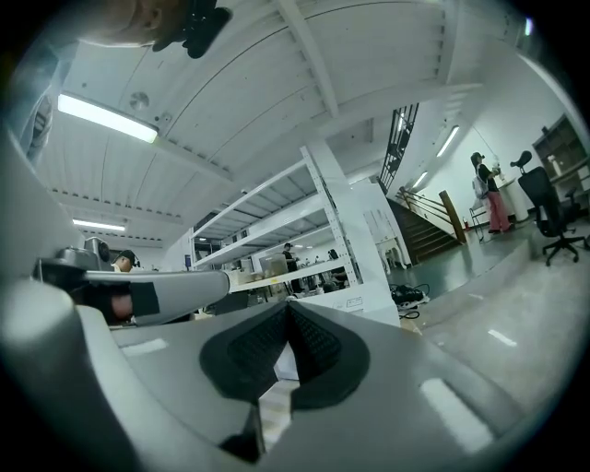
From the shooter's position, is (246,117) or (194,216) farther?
(194,216)

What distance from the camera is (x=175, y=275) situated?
0.219 ft

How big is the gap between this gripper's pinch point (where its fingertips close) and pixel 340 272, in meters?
3.506

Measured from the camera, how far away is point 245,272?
1766 millimetres

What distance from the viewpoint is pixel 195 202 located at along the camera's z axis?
2635 millimetres

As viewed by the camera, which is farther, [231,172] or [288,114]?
[231,172]

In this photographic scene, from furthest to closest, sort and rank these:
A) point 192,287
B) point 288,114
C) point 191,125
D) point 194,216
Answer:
point 194,216, point 288,114, point 191,125, point 192,287

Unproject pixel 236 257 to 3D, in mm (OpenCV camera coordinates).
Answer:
(-808, 337, 1898)

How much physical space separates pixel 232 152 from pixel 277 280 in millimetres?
1940

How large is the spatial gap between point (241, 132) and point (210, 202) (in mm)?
1576

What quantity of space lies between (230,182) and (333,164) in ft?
5.591

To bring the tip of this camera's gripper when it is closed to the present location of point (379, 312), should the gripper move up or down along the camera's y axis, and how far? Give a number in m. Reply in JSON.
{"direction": "down", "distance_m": 0.131}

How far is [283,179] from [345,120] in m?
1.268

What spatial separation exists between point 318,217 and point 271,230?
44.1cm

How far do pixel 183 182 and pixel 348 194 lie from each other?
8.580 ft

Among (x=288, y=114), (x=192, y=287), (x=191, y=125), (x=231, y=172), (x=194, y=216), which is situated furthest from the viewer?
(x=194, y=216)

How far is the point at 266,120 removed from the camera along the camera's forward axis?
1.493m

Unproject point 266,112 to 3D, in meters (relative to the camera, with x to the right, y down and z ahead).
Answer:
(-0.323, -1.512, 1.392)

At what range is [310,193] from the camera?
5.329 ft

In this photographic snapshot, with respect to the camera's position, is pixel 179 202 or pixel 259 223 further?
pixel 179 202

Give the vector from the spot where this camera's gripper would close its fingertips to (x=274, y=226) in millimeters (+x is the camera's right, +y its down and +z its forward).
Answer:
(-146, -118, 1022)

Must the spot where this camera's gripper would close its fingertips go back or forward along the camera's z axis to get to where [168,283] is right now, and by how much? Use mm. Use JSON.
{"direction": "back", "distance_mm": 45}

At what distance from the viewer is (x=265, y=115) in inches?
56.27

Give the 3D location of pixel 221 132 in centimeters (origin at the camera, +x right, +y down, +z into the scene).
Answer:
(-92.4, -132.5, 145.1)

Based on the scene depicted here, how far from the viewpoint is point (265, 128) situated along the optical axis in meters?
1.610

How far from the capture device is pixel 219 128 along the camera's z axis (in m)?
1.389

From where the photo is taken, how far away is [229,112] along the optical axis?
122.7 centimetres
